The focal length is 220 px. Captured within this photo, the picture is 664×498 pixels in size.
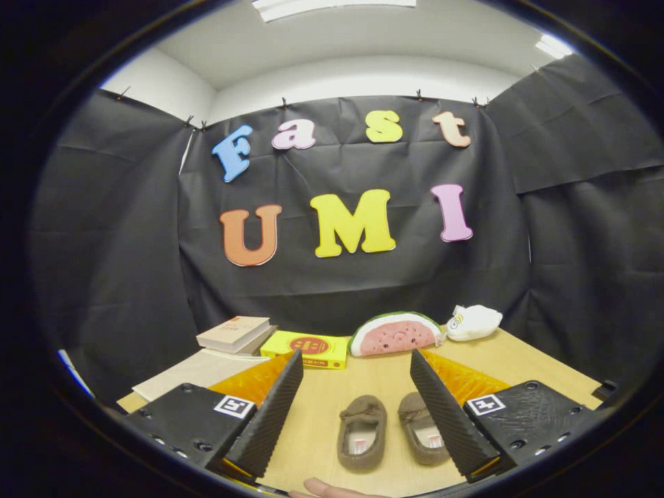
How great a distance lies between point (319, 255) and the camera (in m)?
0.979

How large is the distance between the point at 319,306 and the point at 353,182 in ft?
2.170

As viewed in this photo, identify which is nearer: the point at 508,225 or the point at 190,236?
the point at 508,225

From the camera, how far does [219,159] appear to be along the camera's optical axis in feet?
3.688

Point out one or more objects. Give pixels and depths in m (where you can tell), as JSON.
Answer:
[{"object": "watermelon-slice cushion", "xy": [395, 333], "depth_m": 0.604}, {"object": "pale wooden table", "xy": [363, 387], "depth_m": 0.441}, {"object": "small white plush toy", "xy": [474, 322], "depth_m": 0.552}, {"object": "yellow box", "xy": [306, 348], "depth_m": 0.619}, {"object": "flat pale sheet", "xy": [200, 370]}]

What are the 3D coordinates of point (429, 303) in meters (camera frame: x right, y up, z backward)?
(0.425, -0.278, -0.895)

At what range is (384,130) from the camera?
1.000 metres

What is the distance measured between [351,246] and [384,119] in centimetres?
83.4

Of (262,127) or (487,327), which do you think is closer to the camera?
(487,327)

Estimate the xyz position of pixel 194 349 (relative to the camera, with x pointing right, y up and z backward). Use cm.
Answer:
(-79.9, -62.3, -93.6)

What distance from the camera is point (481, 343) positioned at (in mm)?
535

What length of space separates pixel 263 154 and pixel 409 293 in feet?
3.578

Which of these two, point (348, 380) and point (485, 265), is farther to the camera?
point (485, 265)

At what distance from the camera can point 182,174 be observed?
41.01 inches

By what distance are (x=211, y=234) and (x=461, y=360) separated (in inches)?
48.59

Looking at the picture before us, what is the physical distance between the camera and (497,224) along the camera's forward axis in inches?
33.65

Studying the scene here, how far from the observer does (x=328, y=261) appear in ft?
3.190

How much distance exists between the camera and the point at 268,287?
0.995 meters
